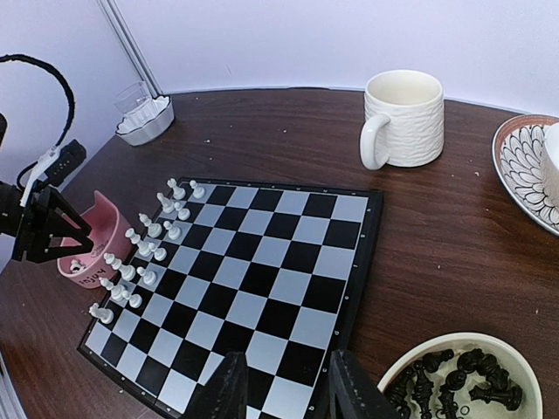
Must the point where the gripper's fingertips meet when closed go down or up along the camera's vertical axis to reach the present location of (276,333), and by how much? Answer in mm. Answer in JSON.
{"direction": "down", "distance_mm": 50}

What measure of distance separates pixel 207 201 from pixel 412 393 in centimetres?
30.3

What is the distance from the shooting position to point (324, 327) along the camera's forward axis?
0.22 m

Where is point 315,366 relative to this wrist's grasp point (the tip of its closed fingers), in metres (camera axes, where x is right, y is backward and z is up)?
(0.023, -0.113, -0.068)

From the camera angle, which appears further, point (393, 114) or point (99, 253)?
point (99, 253)

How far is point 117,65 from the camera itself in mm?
671

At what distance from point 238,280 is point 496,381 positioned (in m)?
0.24

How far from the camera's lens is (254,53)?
1.812 ft

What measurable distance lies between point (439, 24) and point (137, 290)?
54.3cm

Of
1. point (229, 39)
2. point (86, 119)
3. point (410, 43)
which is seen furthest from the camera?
point (86, 119)

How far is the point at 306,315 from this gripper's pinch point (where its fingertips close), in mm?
148

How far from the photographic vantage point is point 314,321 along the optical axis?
230 millimetres

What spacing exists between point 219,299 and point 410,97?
0.32 meters

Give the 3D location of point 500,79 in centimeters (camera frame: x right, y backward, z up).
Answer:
(33.9, -34.9, 20.0)

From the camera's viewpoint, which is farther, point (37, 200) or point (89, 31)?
point (89, 31)

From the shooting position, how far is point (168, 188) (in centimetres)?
43.4

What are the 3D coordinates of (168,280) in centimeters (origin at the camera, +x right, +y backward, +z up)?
(-12.5, -29.7, -7.9)

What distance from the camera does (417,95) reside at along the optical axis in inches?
12.70

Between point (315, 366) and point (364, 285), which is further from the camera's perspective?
point (364, 285)

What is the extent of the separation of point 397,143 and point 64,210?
41.5cm

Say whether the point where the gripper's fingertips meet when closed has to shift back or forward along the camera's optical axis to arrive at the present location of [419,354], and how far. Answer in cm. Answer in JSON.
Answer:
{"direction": "forward", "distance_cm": 8.5}

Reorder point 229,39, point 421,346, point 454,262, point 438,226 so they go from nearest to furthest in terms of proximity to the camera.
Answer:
point 421,346
point 454,262
point 438,226
point 229,39

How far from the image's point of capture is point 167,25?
1.915ft

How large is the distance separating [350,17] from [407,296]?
1.386 feet

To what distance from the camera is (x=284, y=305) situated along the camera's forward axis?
247mm

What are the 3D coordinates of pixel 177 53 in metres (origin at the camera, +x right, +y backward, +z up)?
(-0.267, -0.644, 0.386)

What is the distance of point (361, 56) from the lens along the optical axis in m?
0.45
